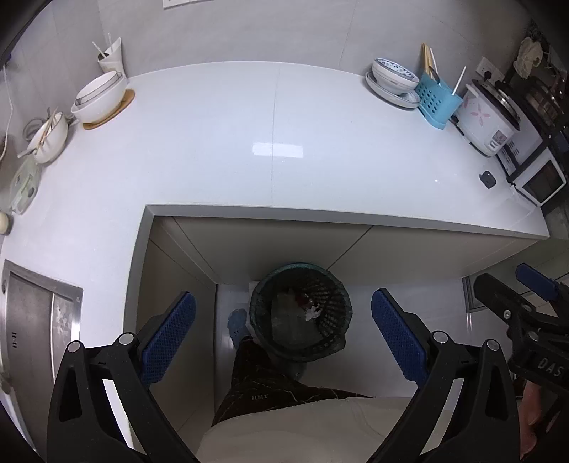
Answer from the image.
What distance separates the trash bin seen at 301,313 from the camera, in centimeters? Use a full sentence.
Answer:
The trash bin seen at 301,313 appears at a camera distance of 76.8 cm.
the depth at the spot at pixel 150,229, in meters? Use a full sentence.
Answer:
The spot at pixel 150,229 has a depth from the camera of 0.343 m.
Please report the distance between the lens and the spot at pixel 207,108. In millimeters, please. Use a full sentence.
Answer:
In this image, the depth of the spot at pixel 207,108 is roughly 400 mm.
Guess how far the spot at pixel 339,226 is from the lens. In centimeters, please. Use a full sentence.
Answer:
From the lens, the spot at pixel 339,226 is about 41.2 cm away.
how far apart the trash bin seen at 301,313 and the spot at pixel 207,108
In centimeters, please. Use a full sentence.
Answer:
distance from the trash bin seen at 301,313 to the spot at pixel 207,108 is roughly 71.4 cm
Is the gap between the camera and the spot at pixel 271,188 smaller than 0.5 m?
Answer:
Yes
